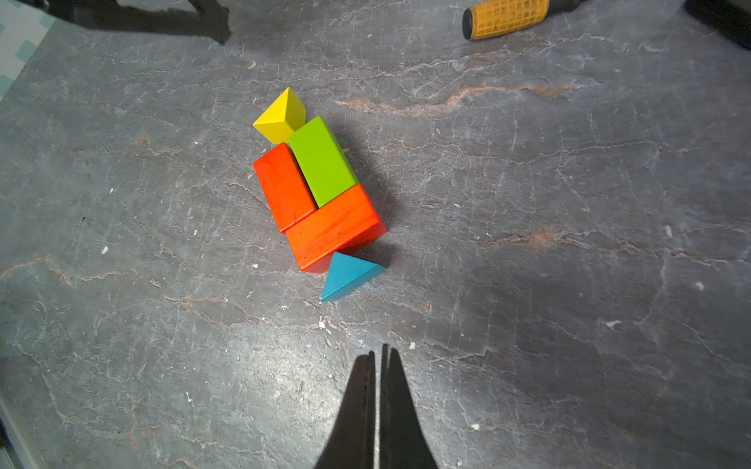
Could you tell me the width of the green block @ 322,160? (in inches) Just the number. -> 1.2
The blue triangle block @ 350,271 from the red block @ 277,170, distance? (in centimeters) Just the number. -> 9.0
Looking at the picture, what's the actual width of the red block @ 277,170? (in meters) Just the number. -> 0.031
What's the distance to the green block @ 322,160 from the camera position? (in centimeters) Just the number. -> 18.5
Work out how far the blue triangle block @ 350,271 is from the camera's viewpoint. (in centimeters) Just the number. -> 16.1
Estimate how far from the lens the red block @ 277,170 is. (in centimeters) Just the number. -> 19.2
